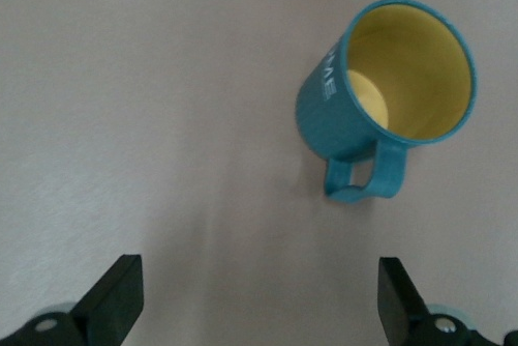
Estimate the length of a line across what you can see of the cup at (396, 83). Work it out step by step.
Real size ~ 11.2 cm
Opposite edges: (323, 158), (453, 26)
Size in the image = sqrt((453 - 323)**2 + (158 - 26)**2) = 185 px
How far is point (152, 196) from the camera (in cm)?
24.3
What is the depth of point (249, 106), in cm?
27.7
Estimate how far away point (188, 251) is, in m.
0.241
